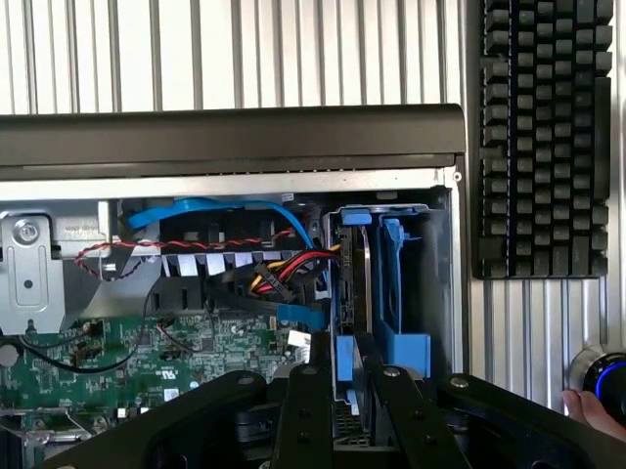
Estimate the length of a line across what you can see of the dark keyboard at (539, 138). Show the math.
Real size: about 12.2 cm
Edge pixels: (482, 137), (610, 140)
Size in the image = sqrt((610 - 482)^2 + (140 - 137)^2) = 128 px
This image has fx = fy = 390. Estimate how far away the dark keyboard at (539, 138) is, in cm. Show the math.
Depth = focal length * real size / size in the image = 390 * 12.2 / 128 = 37.2 cm
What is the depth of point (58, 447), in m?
0.359
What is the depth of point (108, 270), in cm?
21.8
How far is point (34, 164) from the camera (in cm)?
20.4
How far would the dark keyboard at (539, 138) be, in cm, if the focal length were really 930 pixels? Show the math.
Depth = focal length * real size / size in the image = 930 * 12.2 / 128 = 88.6 cm
